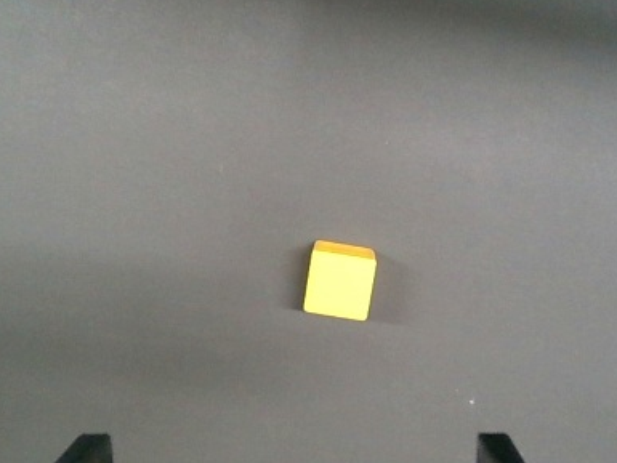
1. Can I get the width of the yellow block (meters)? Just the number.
0.051
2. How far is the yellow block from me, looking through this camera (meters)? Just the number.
0.479
